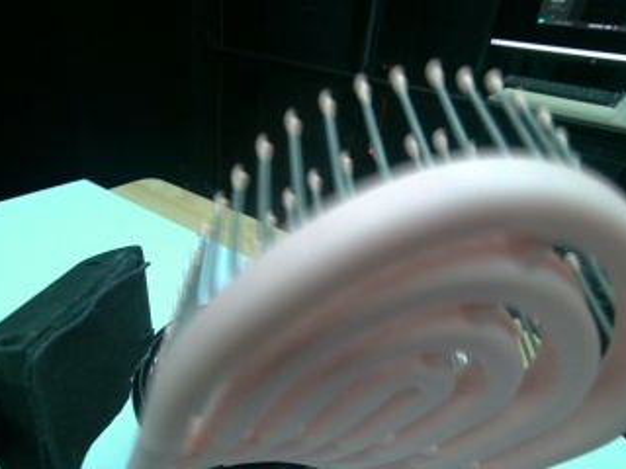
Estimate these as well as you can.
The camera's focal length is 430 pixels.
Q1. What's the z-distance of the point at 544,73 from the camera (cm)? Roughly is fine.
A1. 134 cm.

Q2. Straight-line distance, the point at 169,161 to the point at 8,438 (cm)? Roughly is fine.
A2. 145 cm.

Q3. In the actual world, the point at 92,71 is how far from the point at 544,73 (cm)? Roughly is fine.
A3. 134 cm.

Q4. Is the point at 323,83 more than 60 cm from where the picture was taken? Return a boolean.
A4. True

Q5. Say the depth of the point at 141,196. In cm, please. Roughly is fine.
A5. 55 cm.

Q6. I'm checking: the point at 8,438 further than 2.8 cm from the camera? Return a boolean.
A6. True

